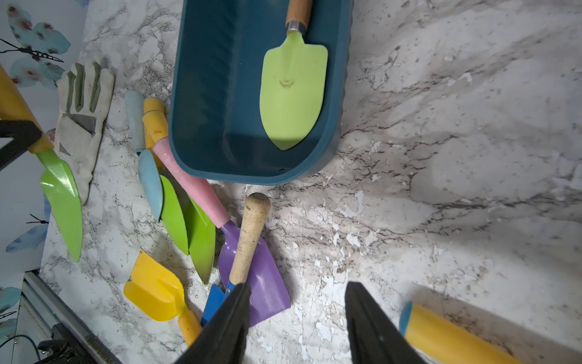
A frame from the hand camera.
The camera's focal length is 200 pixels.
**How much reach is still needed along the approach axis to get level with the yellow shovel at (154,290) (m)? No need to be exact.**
Roughly 0.12 m.

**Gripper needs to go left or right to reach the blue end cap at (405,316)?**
It's right for the blue end cap at (405,316).

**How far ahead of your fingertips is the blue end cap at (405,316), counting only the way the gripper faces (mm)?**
27 mm along the approach axis.

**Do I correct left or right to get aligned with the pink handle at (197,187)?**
Left!

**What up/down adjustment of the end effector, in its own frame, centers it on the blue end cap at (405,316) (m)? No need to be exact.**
The gripper's vertical error to the blue end cap at (405,316), expressed in its own frame, is 0.06 m down.

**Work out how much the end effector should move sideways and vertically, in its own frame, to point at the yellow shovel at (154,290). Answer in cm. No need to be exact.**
The gripper should go 19 cm to the left and 16 cm down.

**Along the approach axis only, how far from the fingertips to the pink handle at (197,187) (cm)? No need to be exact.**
Around 11 cm to go.

